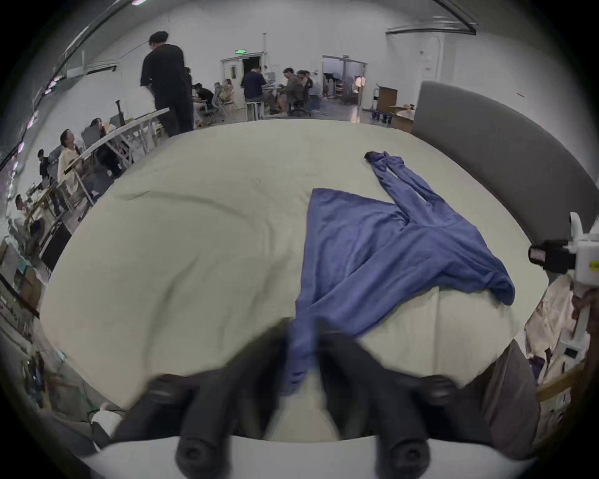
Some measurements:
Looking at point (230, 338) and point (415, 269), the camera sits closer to point (230, 338).
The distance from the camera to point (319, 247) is 290 mm.
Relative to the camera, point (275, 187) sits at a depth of 416 mm.
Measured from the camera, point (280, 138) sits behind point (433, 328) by 520 mm.
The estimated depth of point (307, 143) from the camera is 659 mm.
